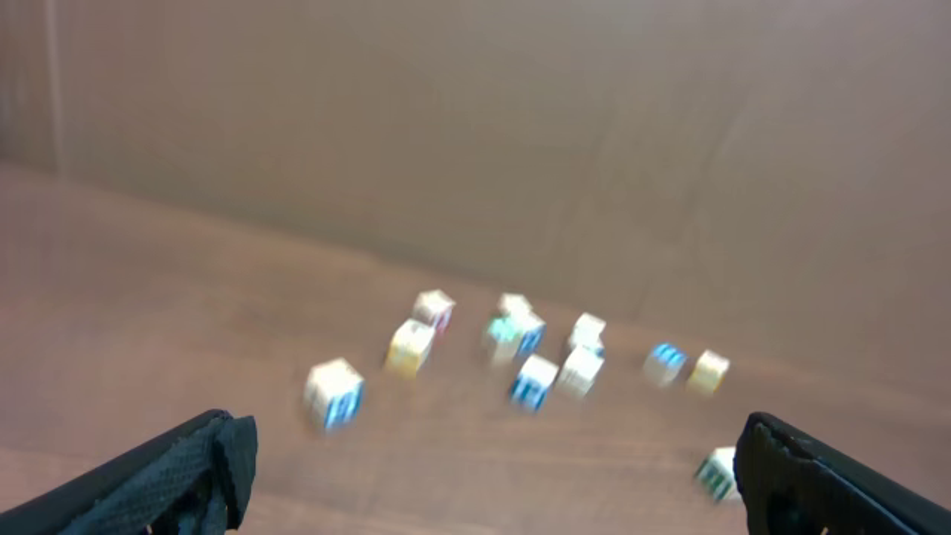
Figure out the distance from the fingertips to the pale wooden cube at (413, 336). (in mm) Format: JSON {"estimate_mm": 349}
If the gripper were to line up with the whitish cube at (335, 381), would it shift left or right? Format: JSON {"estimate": "left"}
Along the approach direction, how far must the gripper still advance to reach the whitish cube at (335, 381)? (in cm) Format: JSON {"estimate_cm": 21.4}
